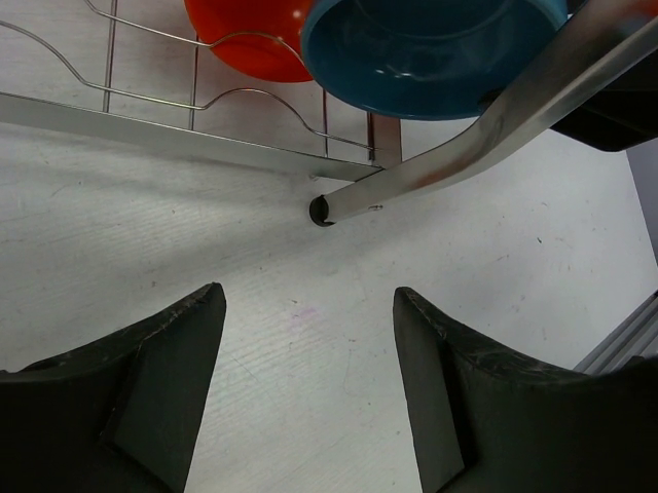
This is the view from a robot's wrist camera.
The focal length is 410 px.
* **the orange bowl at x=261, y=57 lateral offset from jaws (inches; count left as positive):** +1.2
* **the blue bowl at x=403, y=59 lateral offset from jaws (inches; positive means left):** -1.9
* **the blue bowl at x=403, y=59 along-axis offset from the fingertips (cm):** 13.1
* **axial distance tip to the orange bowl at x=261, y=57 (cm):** 15.9
